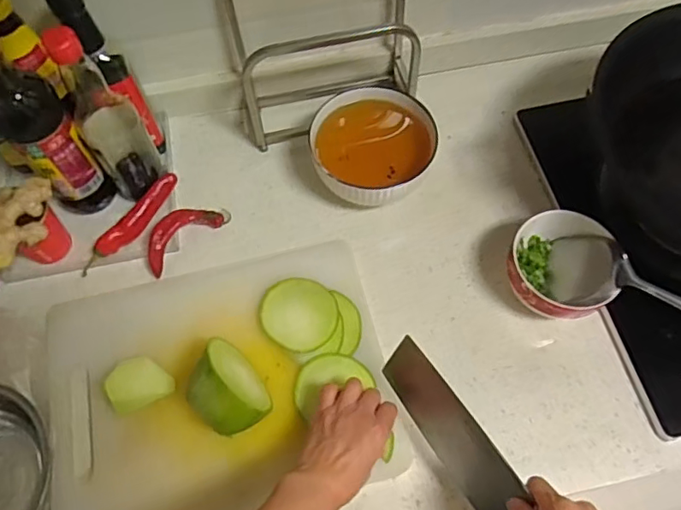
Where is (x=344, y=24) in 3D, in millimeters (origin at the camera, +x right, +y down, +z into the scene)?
(5, -307, 711)

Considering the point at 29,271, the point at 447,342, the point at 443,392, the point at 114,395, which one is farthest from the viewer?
the point at 29,271

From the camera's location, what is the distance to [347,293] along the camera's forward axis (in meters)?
0.647

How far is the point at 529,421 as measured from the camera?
58.7cm

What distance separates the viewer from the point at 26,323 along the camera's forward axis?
61.7 cm

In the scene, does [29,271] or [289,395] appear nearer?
[289,395]

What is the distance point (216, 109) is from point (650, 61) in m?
0.559

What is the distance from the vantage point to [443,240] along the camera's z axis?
68.2 centimetres

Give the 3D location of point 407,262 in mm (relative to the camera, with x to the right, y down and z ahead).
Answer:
(84, 9, 669)

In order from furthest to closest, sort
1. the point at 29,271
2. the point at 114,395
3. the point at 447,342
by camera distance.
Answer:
the point at 29,271 → the point at 447,342 → the point at 114,395

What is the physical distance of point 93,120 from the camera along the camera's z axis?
0.607m

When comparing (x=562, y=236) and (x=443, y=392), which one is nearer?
(x=443, y=392)

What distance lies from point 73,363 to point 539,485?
0.506 m

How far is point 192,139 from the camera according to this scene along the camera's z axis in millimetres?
755

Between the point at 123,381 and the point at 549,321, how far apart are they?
483 millimetres

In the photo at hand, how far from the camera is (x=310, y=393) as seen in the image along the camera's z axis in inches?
22.66

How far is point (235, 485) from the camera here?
53.7 centimetres

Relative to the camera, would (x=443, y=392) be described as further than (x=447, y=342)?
No

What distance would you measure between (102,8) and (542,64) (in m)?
0.607

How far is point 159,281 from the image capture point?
659 mm

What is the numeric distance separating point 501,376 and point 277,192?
1.199 feet

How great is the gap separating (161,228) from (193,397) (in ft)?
0.754

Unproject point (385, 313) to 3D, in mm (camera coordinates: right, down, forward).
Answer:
(53, 70, 637)
